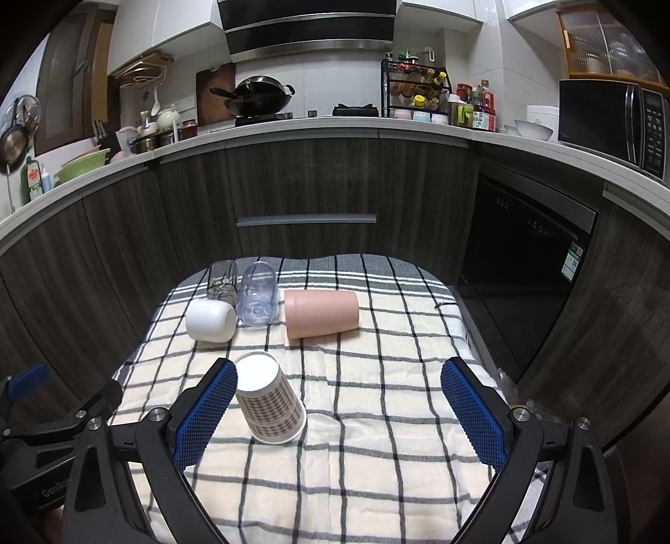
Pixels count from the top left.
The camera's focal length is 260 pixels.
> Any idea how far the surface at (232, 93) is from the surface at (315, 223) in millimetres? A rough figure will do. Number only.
693
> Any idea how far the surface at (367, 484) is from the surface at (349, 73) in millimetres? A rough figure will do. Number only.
1625
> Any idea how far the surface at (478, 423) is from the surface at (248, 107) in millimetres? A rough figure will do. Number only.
1282
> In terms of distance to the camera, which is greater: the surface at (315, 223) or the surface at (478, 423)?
surface at (315, 223)
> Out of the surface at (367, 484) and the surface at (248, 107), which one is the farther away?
surface at (248, 107)
